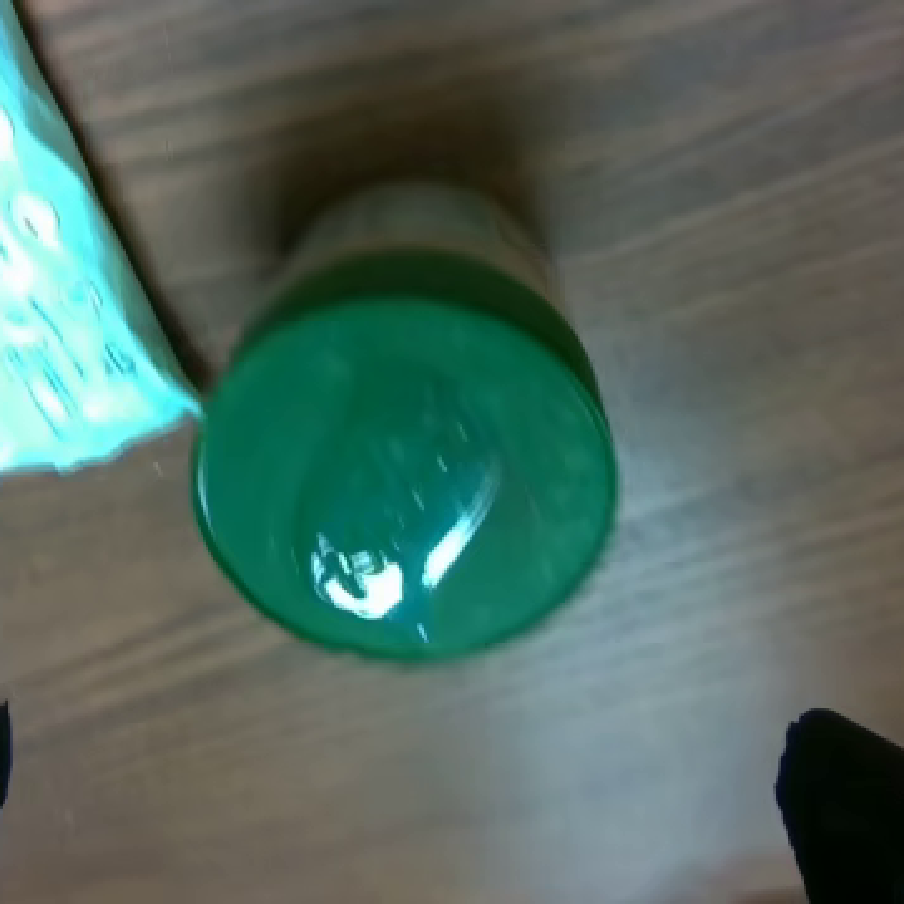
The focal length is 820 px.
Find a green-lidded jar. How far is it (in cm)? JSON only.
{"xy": [408, 460], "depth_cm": 12.2}
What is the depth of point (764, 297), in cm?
19.0
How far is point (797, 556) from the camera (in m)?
0.225
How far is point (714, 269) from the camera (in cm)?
18.8
